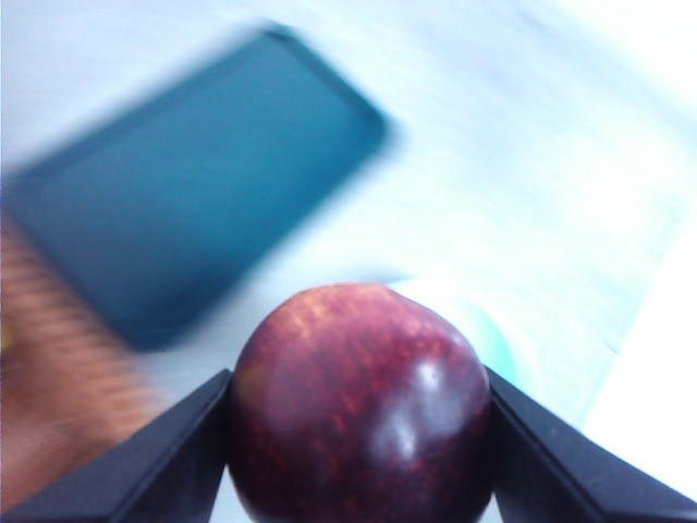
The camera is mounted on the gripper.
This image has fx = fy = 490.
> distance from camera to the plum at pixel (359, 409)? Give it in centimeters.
Roughly 8.8 cm.
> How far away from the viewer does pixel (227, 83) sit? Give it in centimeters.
I'd say 40.1 cm.
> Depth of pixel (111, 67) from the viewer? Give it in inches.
Roughly 15.1 in.
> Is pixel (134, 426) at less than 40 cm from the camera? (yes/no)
Yes.
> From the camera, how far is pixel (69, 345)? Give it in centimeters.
Around 25.8 cm.
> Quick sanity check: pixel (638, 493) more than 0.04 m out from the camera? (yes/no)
Yes.
